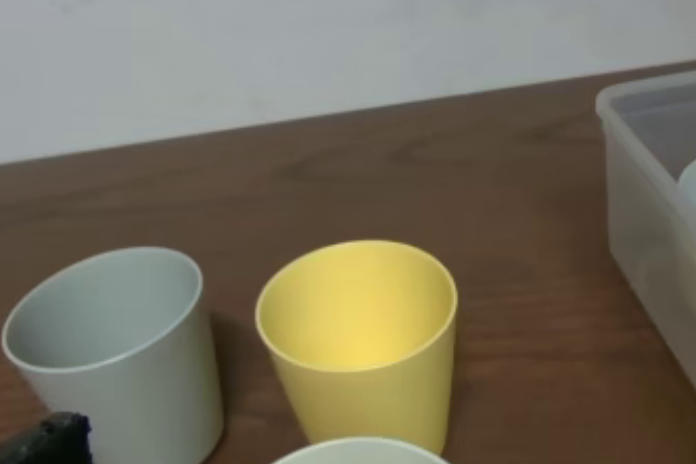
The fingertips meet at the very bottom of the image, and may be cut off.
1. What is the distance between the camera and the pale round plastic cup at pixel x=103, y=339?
30.5cm, roughly.
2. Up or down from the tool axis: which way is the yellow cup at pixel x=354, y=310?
It's down in the gripper's frame.
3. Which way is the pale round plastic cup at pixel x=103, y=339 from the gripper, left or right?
My answer: left.
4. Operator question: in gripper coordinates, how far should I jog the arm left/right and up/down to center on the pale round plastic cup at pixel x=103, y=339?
Move 13.6cm left and 11.7cm down.
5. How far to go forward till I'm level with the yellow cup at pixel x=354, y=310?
It's 17.8cm.
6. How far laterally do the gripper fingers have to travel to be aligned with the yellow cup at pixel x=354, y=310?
It's 2.2cm left.
